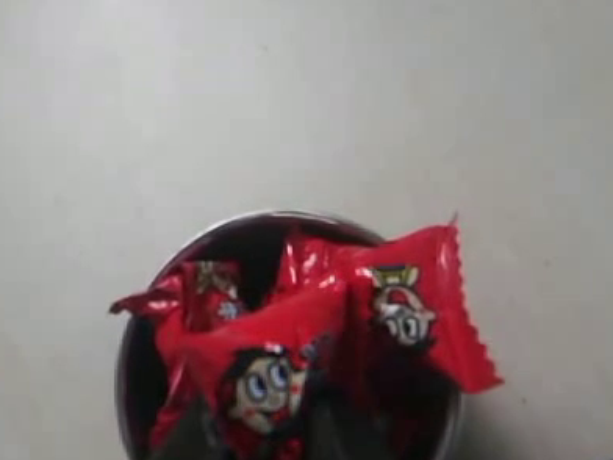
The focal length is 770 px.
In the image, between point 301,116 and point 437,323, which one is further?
point 301,116

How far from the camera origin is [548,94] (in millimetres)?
238

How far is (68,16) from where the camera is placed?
266 mm

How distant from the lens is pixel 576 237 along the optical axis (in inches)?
8.84

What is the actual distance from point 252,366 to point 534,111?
16.3 cm

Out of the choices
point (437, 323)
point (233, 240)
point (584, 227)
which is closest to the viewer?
point (437, 323)

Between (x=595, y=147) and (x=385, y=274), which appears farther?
(x=595, y=147)

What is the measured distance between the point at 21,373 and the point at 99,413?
0.093ft

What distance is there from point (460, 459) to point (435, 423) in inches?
3.14

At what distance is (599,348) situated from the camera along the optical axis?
215 millimetres

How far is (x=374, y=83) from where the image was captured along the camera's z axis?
24.5 cm

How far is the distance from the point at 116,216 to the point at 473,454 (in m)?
0.13

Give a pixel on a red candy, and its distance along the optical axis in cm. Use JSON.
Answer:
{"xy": [266, 380], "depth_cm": 10.2}

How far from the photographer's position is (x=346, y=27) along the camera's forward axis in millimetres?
252

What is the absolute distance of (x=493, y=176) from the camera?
0.23 metres

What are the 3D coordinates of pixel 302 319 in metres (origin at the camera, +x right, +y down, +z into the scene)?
(-0.001, 0.013, 0.111)

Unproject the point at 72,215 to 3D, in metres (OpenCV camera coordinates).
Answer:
(-0.075, -0.005, 0.244)

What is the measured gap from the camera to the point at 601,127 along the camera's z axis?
0.23 m
